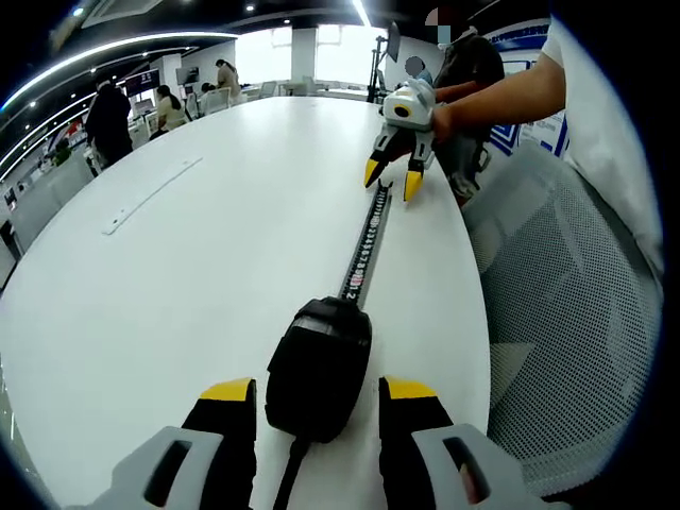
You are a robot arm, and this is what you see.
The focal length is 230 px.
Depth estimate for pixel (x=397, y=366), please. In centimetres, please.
17.4
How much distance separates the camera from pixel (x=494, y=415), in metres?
0.142
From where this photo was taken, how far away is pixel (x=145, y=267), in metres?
0.218
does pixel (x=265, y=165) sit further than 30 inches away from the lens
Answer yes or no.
No.
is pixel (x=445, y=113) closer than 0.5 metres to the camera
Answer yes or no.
Yes.
